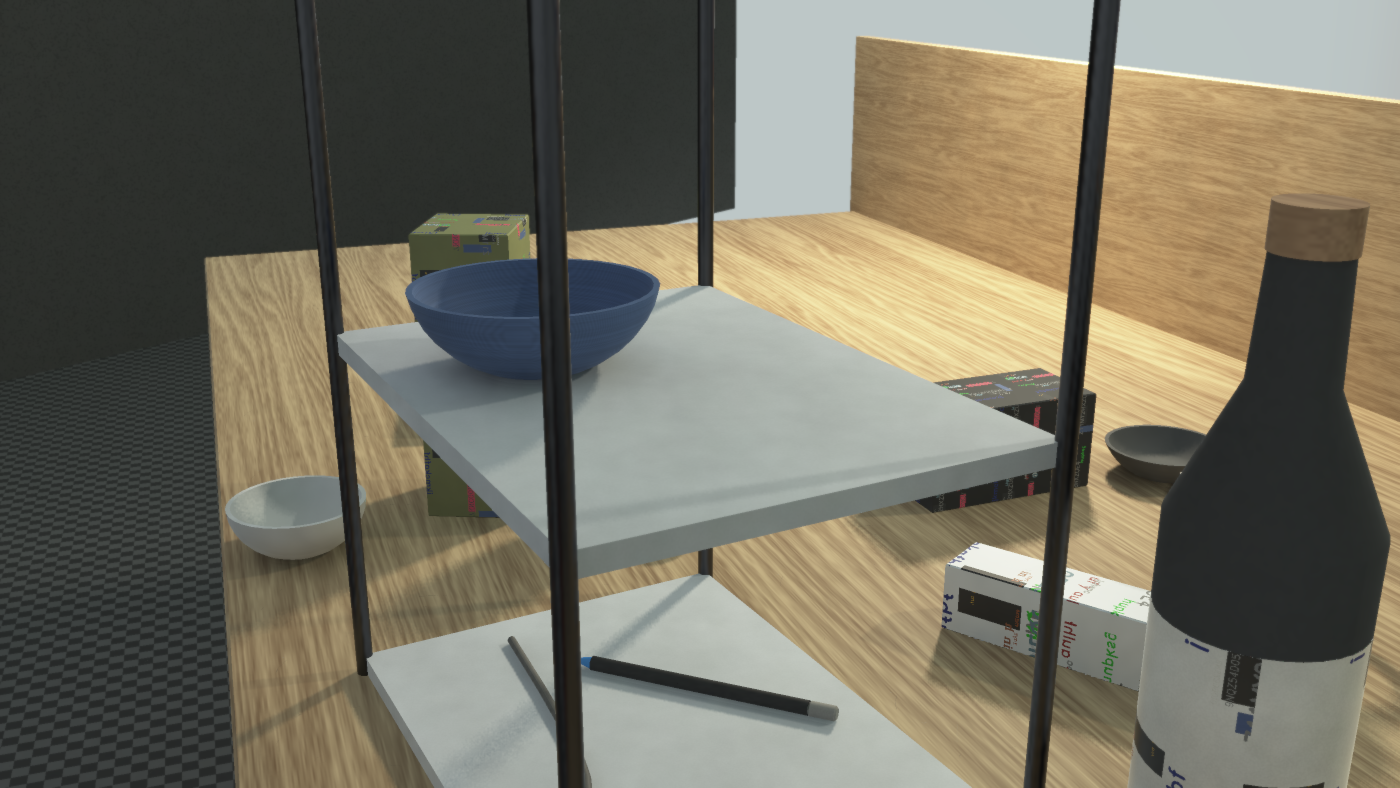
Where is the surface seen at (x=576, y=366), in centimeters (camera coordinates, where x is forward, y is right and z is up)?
(58.7, -5.5, 1.2)

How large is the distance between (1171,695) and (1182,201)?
975 mm

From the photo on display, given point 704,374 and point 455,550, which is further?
point 455,550

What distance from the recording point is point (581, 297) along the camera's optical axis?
2.161 ft

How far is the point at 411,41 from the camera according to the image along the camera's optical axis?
15.569 ft

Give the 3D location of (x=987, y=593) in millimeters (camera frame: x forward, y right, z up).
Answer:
(757, 165, -114)

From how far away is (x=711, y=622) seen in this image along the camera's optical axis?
0.767 m

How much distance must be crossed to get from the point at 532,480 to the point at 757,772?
0.733 feet

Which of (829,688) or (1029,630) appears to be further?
(1029,630)

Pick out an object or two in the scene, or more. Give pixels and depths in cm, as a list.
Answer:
- bottle (1270, 544): 44.2 cm
- pen (712, 688): 68.7 cm

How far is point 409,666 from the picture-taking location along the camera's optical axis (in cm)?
72.0

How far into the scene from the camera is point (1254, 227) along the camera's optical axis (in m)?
1.258

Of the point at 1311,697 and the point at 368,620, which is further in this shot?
the point at 368,620

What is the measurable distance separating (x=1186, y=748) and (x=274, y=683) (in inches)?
18.82

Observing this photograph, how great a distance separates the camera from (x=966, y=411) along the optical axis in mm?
557

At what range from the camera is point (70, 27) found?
3.800 metres

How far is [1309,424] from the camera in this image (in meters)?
0.442

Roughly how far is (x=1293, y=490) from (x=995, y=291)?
113.9 cm
